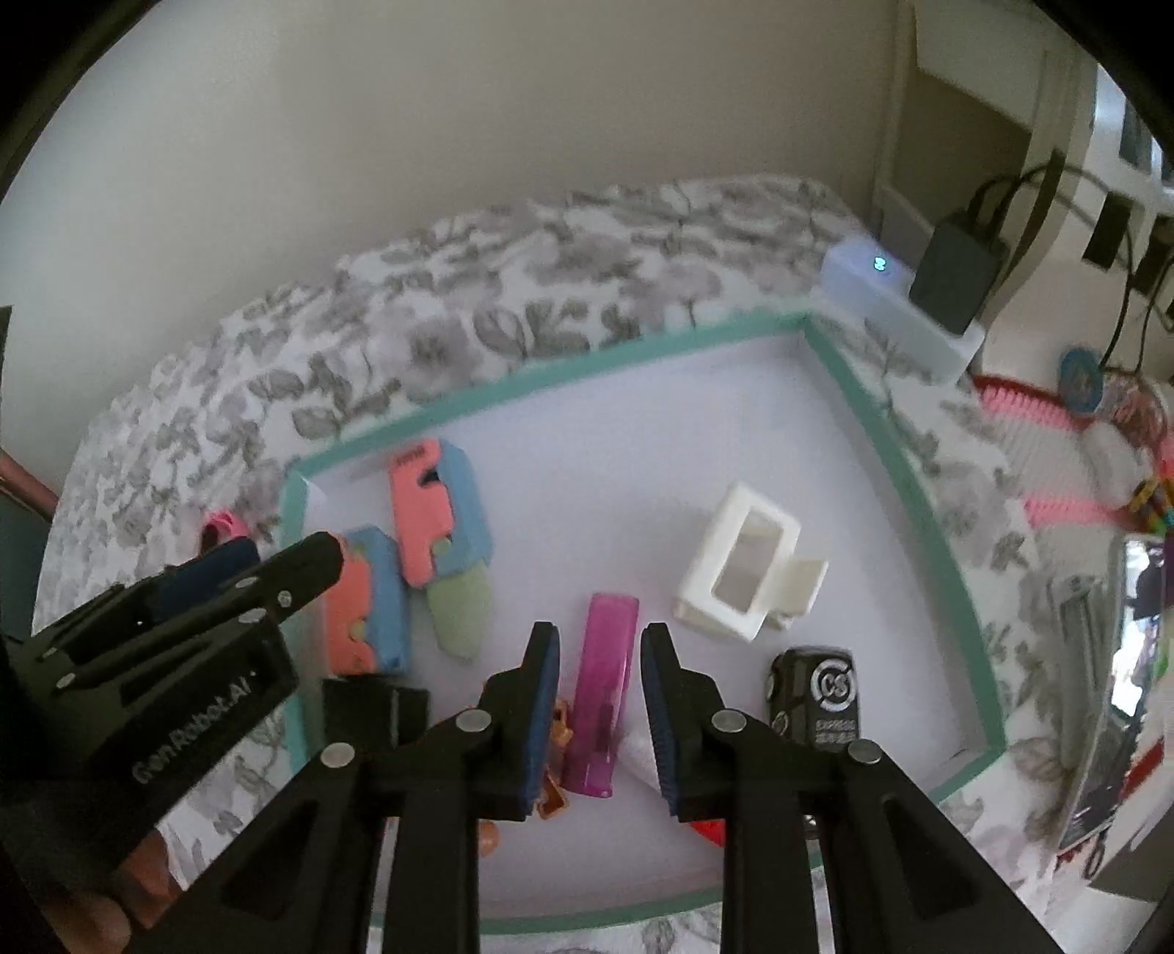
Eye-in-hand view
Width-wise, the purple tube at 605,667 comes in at 1.8 centimetres.
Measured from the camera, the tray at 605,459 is 21.0 centimetres away.
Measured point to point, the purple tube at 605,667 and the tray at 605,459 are 9.6 centimetres apart.
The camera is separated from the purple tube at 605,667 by 16.4 centimetres.
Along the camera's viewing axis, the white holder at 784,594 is 14.9 centimetres out.
